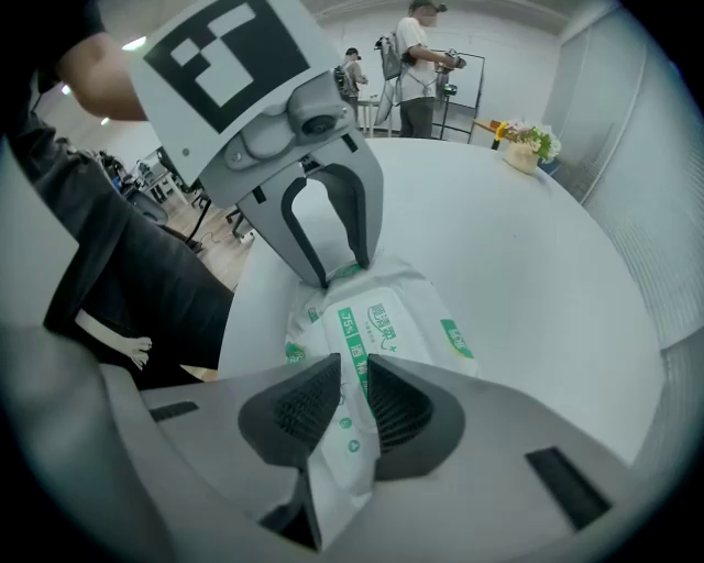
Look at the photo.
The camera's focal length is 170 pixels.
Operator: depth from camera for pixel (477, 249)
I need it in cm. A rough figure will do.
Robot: 21 centimetres.
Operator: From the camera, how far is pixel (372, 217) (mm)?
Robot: 143 millimetres.
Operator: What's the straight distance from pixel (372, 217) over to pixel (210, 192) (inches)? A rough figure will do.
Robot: 5 inches.
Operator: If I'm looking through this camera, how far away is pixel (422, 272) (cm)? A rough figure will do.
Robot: 20 centimetres.
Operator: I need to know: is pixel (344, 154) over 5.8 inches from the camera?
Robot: No.
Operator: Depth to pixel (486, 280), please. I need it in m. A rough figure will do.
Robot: 0.18 metres.
